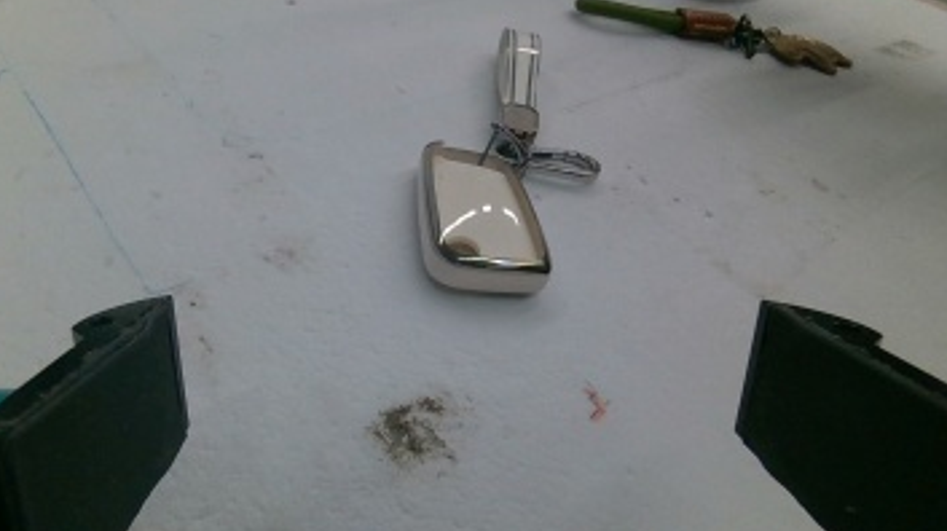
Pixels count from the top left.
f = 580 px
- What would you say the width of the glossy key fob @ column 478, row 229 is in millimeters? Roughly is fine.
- 41 millimeters
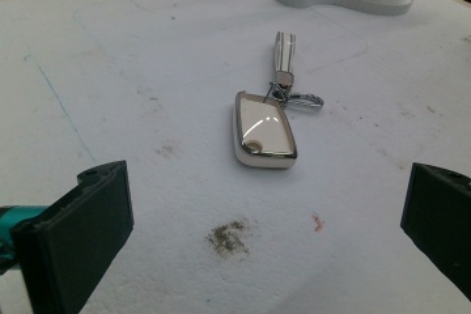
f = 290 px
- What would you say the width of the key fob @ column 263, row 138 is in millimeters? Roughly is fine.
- 41 millimeters
